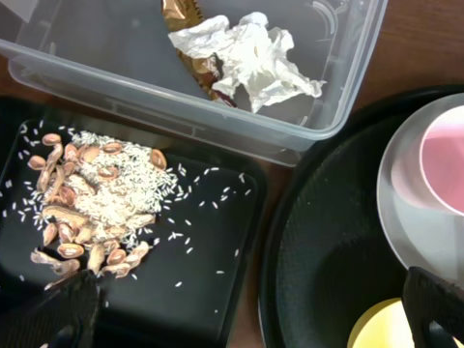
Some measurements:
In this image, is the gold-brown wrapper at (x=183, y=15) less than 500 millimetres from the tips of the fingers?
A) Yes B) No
A

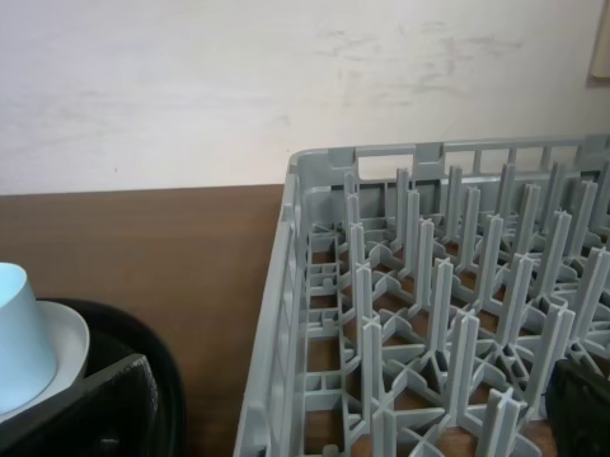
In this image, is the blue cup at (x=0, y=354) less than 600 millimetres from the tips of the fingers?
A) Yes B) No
A

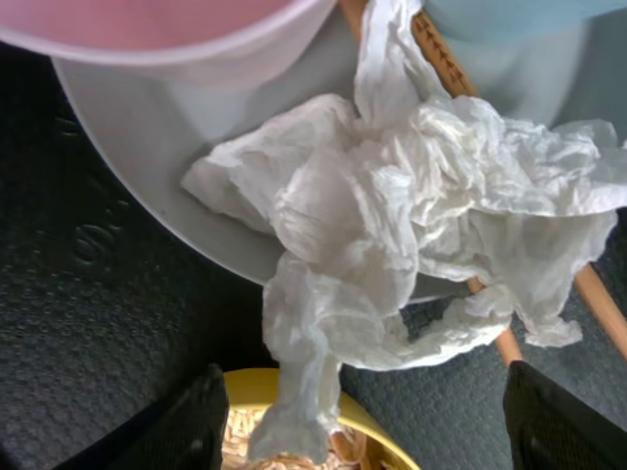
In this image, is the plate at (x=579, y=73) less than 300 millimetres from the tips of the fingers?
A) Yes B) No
A

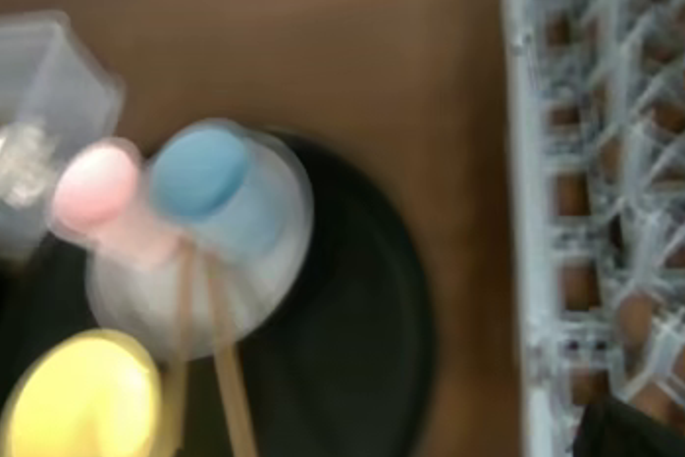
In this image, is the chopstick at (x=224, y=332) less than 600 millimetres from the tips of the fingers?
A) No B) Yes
B

